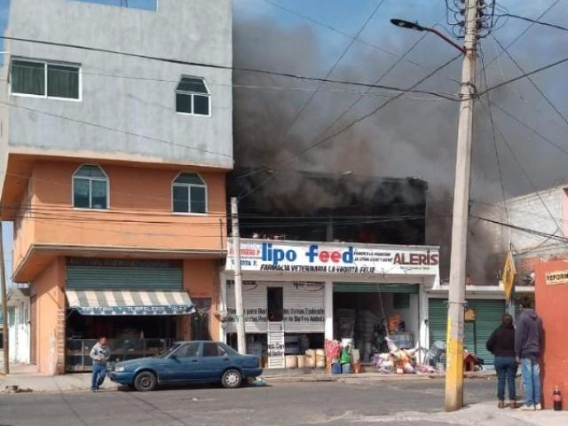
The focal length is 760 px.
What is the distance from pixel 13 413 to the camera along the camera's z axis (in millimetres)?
14266

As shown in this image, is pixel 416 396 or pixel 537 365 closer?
pixel 537 365

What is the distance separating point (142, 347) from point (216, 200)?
5.67 meters

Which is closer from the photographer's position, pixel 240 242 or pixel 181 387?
pixel 181 387

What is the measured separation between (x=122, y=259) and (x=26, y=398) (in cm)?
870

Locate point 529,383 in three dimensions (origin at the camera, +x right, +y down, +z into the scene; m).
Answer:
(3.74, 2.60, 11.55)

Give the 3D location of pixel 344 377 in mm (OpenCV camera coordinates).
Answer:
(1980, 5361, 24703)

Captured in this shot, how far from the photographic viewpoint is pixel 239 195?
28.2 meters

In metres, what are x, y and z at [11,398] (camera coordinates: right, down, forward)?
(-6.48, 4.39, 18.00)

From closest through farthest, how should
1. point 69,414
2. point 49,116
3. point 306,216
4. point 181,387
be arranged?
point 69,414, point 181,387, point 49,116, point 306,216

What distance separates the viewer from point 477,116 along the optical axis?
3119cm

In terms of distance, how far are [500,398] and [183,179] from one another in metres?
16.6

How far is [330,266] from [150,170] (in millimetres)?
7303

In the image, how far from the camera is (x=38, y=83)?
23891 mm

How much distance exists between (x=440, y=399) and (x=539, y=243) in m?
20.1

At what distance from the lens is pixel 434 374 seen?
2572 centimetres

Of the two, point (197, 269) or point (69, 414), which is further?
point (197, 269)

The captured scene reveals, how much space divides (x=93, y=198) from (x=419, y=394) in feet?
42.9

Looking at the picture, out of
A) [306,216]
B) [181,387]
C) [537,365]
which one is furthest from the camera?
[306,216]

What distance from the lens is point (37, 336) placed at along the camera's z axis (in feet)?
100

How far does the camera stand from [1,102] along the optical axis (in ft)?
88.4

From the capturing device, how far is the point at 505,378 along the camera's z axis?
12094 mm

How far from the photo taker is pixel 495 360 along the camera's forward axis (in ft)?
39.7
